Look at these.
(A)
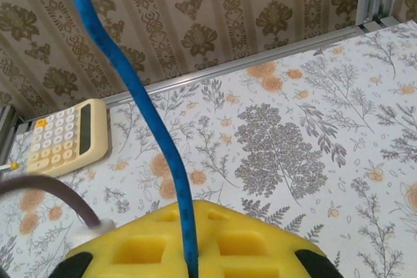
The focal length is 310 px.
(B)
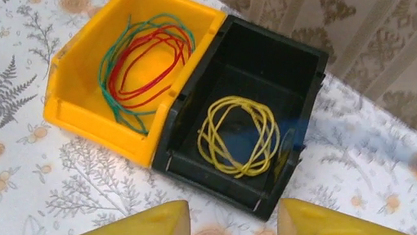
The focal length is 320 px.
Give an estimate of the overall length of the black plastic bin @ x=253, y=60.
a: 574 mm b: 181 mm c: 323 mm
b: 181 mm
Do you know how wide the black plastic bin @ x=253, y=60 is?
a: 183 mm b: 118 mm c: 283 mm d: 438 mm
b: 118 mm
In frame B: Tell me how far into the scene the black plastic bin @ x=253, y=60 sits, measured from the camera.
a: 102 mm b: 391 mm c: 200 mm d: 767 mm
b: 391 mm
